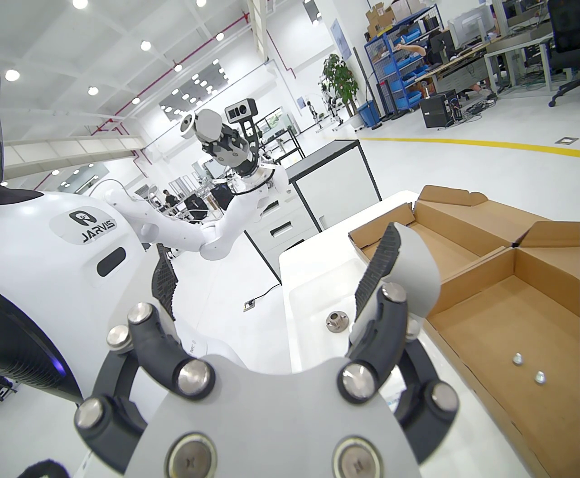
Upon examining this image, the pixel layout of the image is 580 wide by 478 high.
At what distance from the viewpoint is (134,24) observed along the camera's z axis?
3768 millimetres

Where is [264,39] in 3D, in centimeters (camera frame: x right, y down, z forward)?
(-34.3, -464.6, 509.4)

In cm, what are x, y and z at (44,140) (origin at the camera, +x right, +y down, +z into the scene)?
(-527.4, -205.6, 462.0)

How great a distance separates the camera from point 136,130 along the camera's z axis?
6064 millimetres

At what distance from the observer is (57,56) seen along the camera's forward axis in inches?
134.87

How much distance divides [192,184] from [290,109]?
345.5 centimetres

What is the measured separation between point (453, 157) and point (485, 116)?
1080mm

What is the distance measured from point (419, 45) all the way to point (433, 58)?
656mm

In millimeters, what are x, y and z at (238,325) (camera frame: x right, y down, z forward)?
(-342, 782, 1815)

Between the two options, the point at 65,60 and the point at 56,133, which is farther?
the point at 56,133

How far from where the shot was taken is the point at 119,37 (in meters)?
3.853

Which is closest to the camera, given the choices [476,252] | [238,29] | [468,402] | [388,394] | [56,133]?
[468,402]

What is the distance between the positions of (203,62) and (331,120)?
12.215ft

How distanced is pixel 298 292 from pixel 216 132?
0.507m

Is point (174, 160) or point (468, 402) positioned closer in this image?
point (468, 402)

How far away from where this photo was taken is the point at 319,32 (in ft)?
17.198

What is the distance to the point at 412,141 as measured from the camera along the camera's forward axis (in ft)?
10.484

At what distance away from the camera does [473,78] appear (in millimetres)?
2917

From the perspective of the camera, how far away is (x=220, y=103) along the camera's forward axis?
5993 mm

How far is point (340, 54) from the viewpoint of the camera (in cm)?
418.7

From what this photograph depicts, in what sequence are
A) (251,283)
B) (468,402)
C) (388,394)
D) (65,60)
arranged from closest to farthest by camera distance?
(468,402)
(388,394)
(251,283)
(65,60)

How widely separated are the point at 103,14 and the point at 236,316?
5.056 m

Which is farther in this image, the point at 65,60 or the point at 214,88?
the point at 214,88
